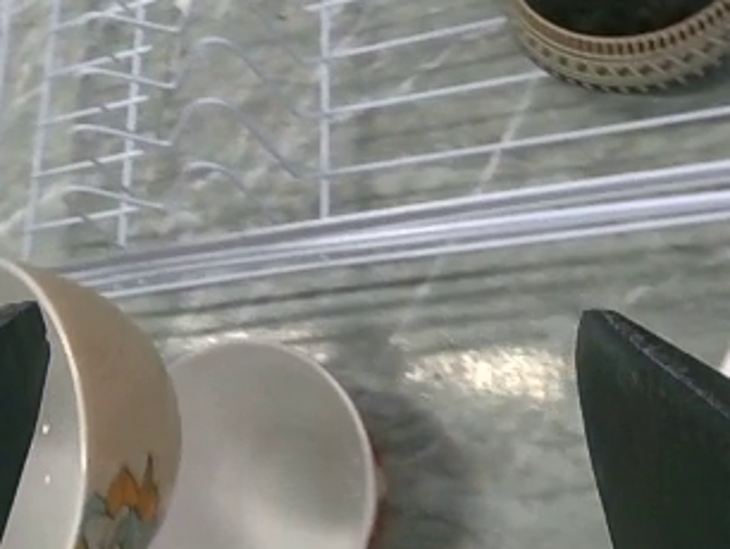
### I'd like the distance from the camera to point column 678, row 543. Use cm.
10.7

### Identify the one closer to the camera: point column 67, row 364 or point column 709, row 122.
point column 67, row 364

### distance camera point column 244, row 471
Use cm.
43.0

